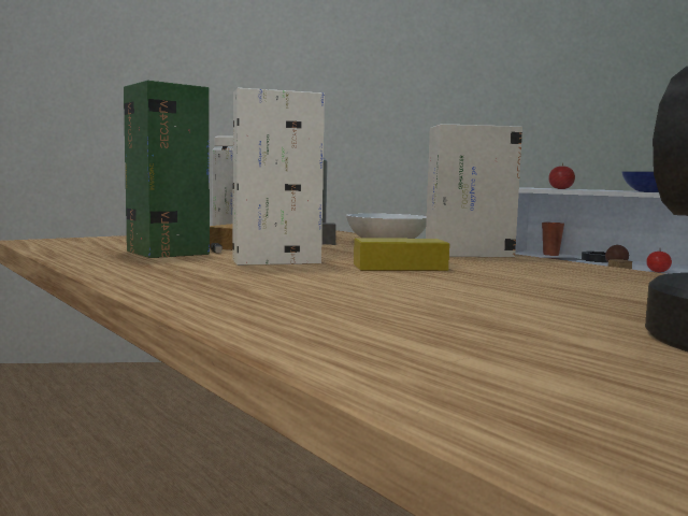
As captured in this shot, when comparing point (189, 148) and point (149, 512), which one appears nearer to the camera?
point (189, 148)

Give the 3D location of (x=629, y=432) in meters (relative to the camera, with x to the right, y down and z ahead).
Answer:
(0.109, 0.067, 0.244)

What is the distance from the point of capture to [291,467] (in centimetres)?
209.8

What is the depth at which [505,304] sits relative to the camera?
0.489m

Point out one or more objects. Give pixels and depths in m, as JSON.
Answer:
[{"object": "box", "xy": [167, 169], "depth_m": 0.705}, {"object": "bowl", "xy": [387, 225], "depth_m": 0.879}, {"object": "block", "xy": [401, 254], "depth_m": 0.650}]

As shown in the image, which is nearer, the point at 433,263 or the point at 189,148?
the point at 433,263

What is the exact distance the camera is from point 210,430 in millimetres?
2380

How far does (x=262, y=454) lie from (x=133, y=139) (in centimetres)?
167.7

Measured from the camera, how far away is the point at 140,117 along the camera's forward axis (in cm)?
70.1

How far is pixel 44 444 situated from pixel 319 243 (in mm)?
1961

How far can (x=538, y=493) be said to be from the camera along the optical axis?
195mm

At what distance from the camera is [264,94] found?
0.651 metres

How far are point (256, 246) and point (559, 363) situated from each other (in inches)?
15.66

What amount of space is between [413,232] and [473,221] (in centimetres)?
13.6

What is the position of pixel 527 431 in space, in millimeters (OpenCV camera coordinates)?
(70, 66, 243)

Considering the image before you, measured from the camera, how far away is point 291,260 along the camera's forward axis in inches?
26.82

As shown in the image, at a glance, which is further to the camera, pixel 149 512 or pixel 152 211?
pixel 149 512

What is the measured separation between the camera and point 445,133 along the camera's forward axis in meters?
0.761
